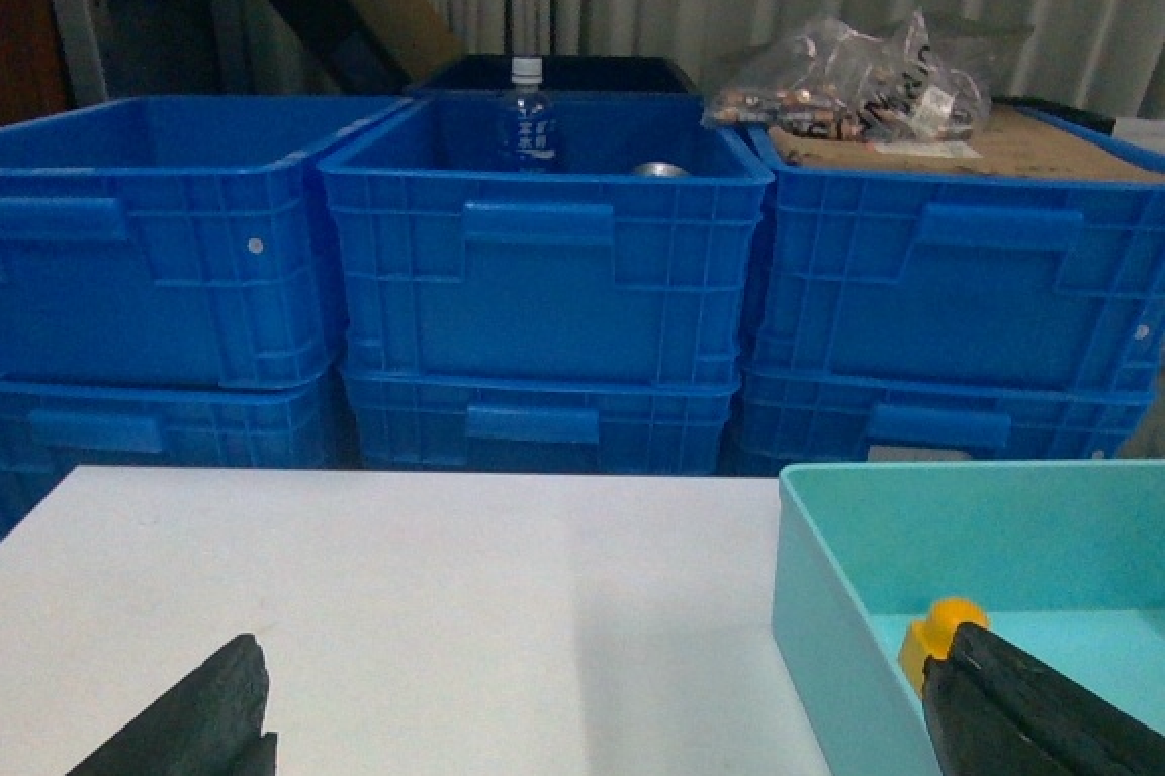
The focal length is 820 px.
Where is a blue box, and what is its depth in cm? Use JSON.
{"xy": [591, 273], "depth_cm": 58.7}
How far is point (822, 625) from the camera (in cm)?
38.1
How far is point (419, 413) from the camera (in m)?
0.656
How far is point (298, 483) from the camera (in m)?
0.603
